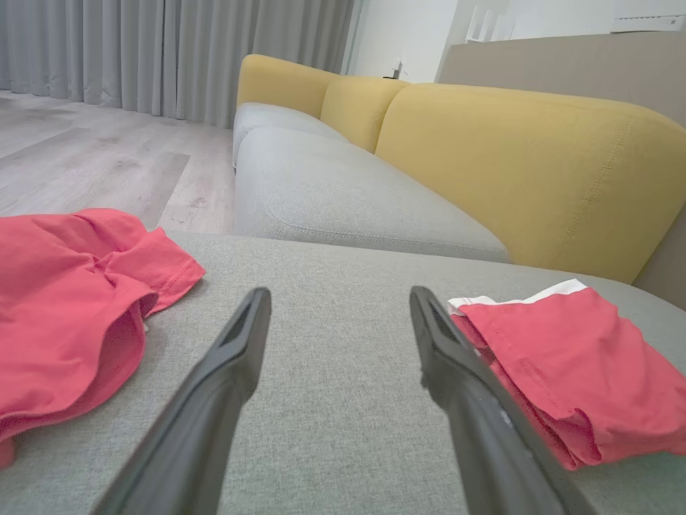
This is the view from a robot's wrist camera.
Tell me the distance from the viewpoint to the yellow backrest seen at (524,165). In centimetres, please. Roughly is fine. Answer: 83 cm
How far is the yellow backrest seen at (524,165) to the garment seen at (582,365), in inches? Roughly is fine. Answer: 28 in
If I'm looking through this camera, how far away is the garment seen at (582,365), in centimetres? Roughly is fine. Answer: 23 cm
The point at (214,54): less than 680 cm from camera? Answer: Yes
